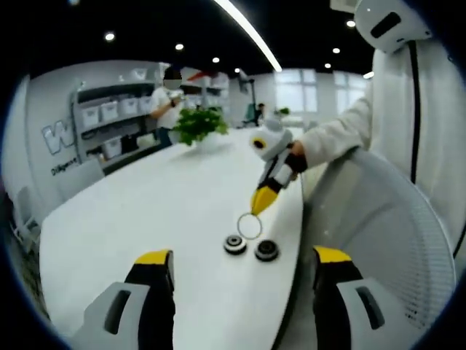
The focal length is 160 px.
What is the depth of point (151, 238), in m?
0.31
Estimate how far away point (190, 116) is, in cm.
86.3
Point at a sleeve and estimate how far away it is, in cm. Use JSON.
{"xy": [325, 142], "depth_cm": 28.7}
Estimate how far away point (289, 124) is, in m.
3.14
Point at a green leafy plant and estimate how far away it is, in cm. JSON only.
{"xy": [194, 124], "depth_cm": 84.7}
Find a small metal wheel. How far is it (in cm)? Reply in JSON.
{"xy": [235, 244], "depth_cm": 26.5}
